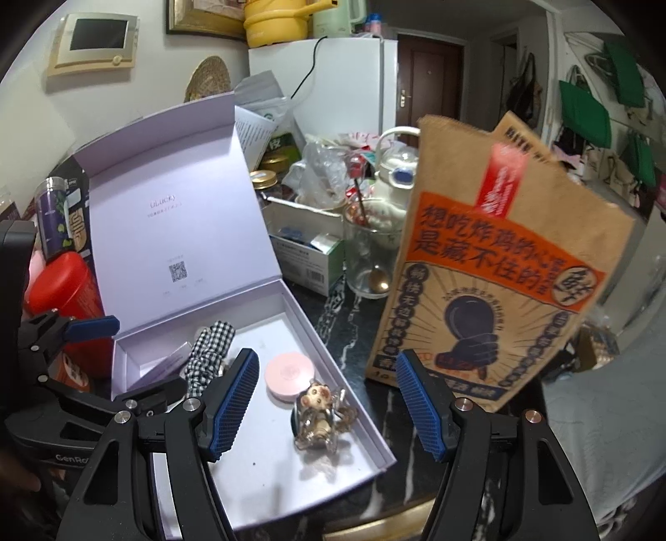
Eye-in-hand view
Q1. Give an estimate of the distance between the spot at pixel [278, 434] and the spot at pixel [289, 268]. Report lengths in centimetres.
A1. 21.6 centimetres

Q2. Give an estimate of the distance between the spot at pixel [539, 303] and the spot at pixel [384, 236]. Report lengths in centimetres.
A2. 18.9 centimetres

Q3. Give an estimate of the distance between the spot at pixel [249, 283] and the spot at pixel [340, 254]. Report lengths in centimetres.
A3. 12.1 centimetres

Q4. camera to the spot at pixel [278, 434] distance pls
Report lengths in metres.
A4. 0.209 metres

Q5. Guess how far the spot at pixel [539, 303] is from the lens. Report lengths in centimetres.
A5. 12.4 centimetres

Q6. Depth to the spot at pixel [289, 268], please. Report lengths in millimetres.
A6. 351 millimetres

